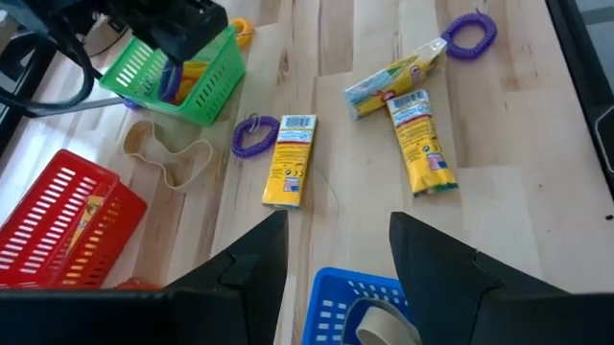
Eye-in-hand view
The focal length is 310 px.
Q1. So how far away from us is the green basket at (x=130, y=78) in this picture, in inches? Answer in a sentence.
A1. The camera sees the green basket at (x=130, y=78) at a depth of 15.4 inches.

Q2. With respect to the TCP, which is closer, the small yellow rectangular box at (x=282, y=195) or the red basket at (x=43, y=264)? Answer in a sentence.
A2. Of the small yellow rectangular box at (x=282, y=195) and the red basket at (x=43, y=264), the fingers are closer to the small yellow rectangular box.

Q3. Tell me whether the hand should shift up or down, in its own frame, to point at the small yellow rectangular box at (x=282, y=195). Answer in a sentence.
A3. In the end effector's frame, pointing straight at the small yellow rectangular box at (x=282, y=195) requires the gripper to move down.

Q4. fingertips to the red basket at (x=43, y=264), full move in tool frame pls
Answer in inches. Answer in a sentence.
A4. In the end effector's own frame, reaching the red basket at (x=43, y=264) takes a move of 12.1 inches left, 6.1 inches down and 7.5 inches forward.

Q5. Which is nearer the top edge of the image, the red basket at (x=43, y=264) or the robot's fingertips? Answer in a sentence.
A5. The robot's fingertips are nearer the top of the image than the red basket at (x=43, y=264).

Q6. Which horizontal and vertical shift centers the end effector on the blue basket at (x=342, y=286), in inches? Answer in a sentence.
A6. Pointing the fingers straight at the blue basket at (x=342, y=286) calls for a shift of 0.4 inches right and 3.3 inches down.

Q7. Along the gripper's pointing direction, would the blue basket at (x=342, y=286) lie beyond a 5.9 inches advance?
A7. no

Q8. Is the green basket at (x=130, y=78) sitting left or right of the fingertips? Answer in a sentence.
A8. To reach the green basket at (x=130, y=78), the hand has to go left.

